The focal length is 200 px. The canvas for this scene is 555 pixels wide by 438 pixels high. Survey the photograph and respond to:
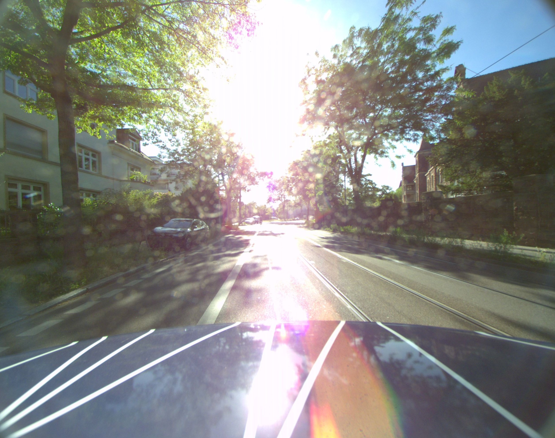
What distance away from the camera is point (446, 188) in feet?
58.2

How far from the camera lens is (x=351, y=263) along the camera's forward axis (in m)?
7.14

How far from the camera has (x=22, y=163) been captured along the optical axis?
36.0ft

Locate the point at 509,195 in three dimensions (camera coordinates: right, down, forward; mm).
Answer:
(9811, -1005, 8740)

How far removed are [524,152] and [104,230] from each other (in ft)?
72.5

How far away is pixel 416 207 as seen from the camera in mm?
14040

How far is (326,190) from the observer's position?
42.3m

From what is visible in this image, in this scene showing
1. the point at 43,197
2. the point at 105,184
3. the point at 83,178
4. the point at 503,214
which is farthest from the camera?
the point at 105,184

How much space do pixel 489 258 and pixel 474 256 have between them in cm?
71

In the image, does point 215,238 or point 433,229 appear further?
point 215,238

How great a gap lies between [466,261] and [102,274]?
11330 mm

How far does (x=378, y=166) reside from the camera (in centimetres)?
1884

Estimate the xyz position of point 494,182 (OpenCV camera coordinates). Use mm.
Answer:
(15867, -2675, 15101)

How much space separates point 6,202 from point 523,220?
23816mm

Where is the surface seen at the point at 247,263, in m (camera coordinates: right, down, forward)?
(-1.14, 1.65, 7.58)

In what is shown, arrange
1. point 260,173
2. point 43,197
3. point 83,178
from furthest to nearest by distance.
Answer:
point 260,173
point 83,178
point 43,197

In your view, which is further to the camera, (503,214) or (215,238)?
(215,238)

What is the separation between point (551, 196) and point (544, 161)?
695 cm

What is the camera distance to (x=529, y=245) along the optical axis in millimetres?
8060

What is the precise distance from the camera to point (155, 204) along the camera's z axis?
59.6 feet

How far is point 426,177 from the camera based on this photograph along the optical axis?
5530 cm

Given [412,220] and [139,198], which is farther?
[139,198]

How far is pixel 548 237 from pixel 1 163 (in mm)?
24270
